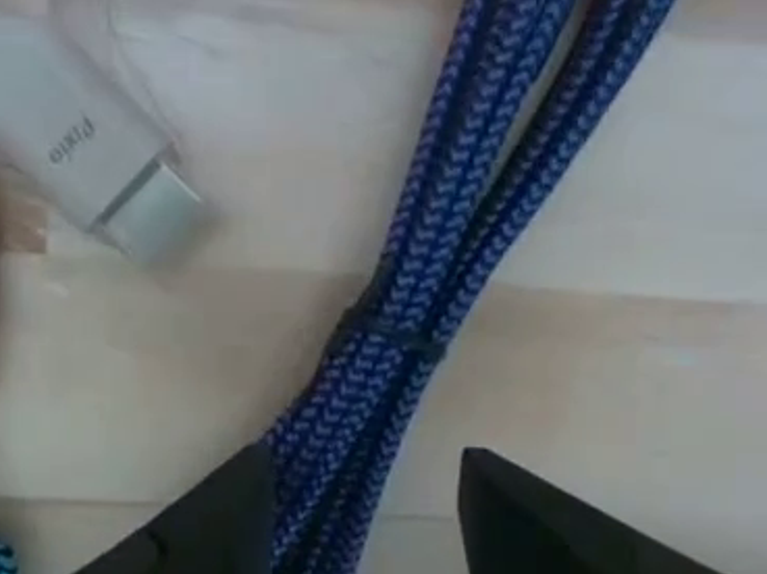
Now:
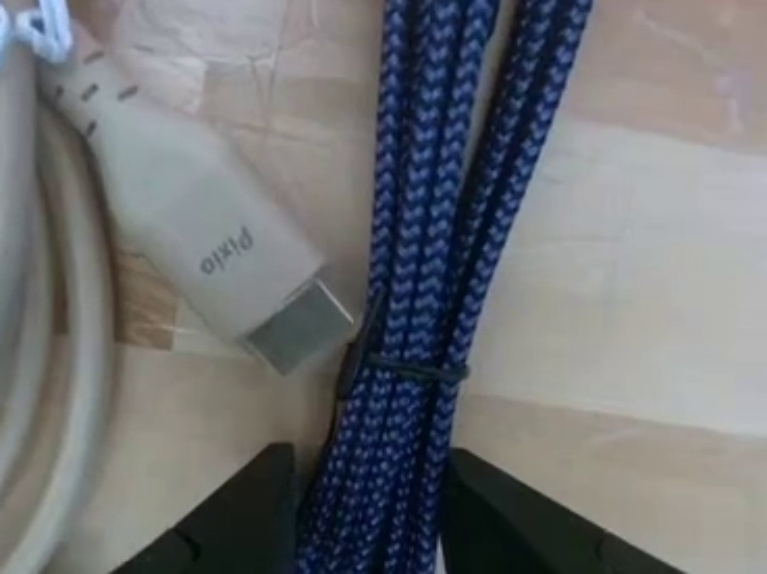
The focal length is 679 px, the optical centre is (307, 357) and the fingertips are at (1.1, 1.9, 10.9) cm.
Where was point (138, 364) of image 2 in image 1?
[15, 271]
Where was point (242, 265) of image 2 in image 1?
[87, 151]
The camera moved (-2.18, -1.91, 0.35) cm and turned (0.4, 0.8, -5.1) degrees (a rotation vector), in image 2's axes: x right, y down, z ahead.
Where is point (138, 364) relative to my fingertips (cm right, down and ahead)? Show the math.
Same point in image 1: (15, 271)
Lens distortion: small
Corrected for the turn = (15, 271) rotated by (-0.4, -0.8, 5.1) degrees = (13, 249)
Shift in x = 13 − 138 = -125 px
Pixels from centre = 13 − 307 = -294 px
Depth = (focal length × move right − pixels from centre × move ahead) / shift = (679 × (-2.18) − (-294) × 0.35) / (-125) = (-1480.22 − (-102.9)) / (-125) = -1377.32 / (-125) = 11.0 cm
Right of the camera = (x − centre x) × depth / focal length = (138 − 307) × 11.0 / 679 = -2.7 cm
Down from the camera = (y − centre y) × depth / focal length = (364 − 357) × 11.0 / 679 = 0.1 cm
Offset = (right, down, depth) − fingertips = (-2.7, 0.1, 11.0) − (1.1, 1.9, 10.9) = (-3.8, -1.8, 0.1) cm
If I closed now, would that point be between the fingertips? maybe
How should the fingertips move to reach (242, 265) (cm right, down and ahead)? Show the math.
Same point in image 1: (87, 151)
Lens distortion: small
Corrected for the turn = (87, 151) rotated by (-0.4, -0.8, 5.1) degrees = (96, 136)
Shift in x = 96 − 242 = -146 px
Pixels from centre = 96 − 307 = -211 px
Depth = (focal length × move right − pixels from centre × move ahead) / shift = (679 × (-2.18) − (-211) × 0.35) / (-146) = (-1480.22 − (-73.85)) / (-146) = -1406.37 / (-146) = 9.6 cm
Right of the camera = (x − centre x) × depth / focal length = (242 − 307) × 9.6 / 679 = -0.9 cm
Down from the camera = (y − centre y) × depth / focal length = (265 − 357) × 9.6 / 679 = -1.3 cm
Offset = (right, down, depth) − fingertips = (-0.9, -1.3, 9.6) − (1.1, 1.9, 10.9) = (-2.0, -3.2, -1.3) cm
If I closed now, would that point be between the fingertips? no
